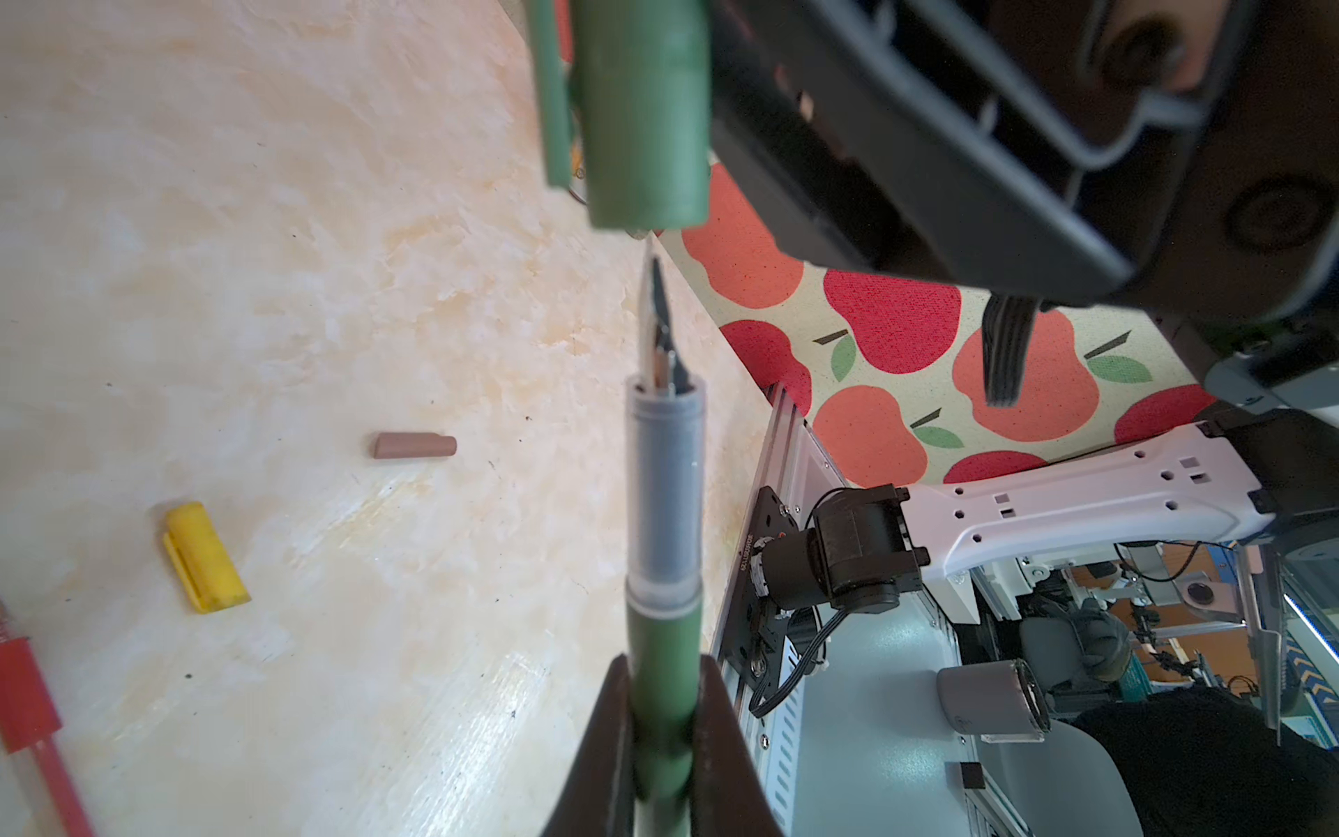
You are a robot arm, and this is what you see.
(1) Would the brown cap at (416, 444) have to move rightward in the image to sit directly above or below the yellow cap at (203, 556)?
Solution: no
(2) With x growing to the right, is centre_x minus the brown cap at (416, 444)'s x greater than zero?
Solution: yes
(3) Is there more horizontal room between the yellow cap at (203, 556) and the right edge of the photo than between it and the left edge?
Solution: yes
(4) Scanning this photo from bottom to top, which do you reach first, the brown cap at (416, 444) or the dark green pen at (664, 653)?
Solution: the dark green pen
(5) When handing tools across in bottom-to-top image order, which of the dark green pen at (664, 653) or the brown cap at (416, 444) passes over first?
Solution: the dark green pen
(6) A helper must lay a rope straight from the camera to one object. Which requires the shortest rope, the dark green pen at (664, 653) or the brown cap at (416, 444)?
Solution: the dark green pen
